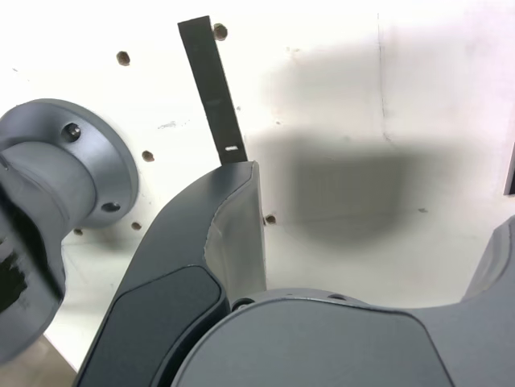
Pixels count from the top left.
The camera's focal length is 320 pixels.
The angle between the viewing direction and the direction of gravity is 33 degrees.
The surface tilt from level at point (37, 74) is 0 degrees.
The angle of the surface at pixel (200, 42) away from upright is 90 degrees.
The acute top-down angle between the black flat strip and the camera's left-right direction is 77 degrees.
